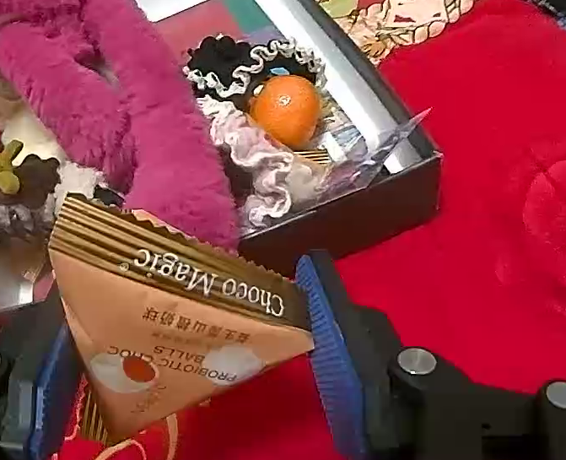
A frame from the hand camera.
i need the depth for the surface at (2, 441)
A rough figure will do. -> The surface at (2, 441) sits about 6 centimetres away.
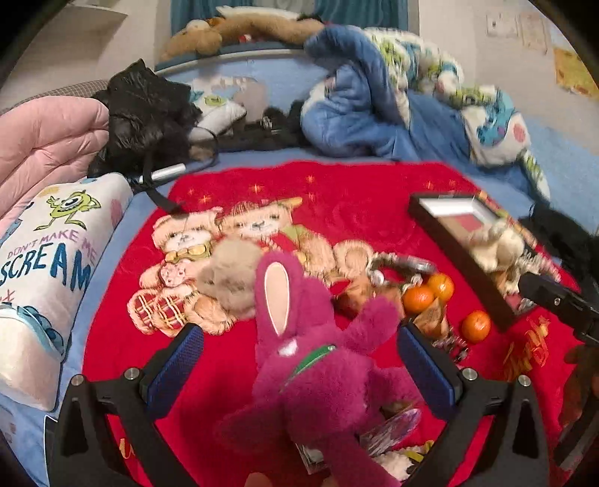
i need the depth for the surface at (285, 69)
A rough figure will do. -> The surface at (285, 69) sits about 87 centimetres away.
